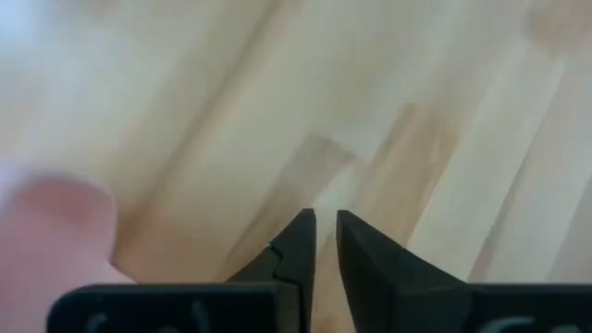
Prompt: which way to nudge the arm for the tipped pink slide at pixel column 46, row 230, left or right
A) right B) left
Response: B

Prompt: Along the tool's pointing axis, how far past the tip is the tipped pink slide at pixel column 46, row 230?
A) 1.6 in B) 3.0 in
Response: A

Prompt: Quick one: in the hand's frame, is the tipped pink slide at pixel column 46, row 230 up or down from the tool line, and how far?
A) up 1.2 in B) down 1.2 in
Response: B

